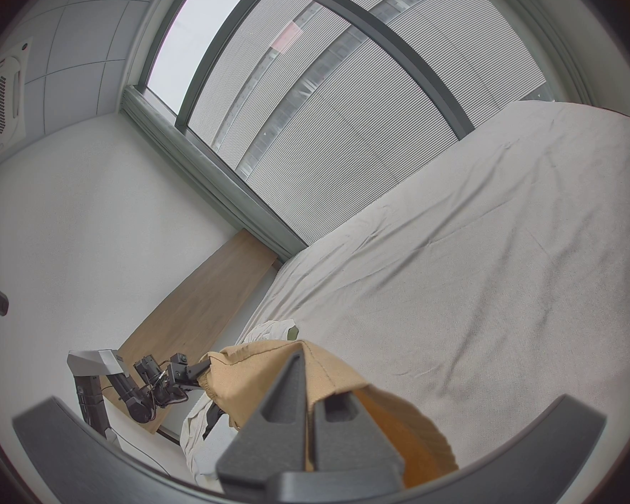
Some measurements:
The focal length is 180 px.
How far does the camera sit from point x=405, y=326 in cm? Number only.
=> 32.2
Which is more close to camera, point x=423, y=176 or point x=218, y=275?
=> point x=423, y=176
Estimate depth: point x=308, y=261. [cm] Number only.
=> 113.8
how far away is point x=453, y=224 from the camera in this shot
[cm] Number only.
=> 40.4
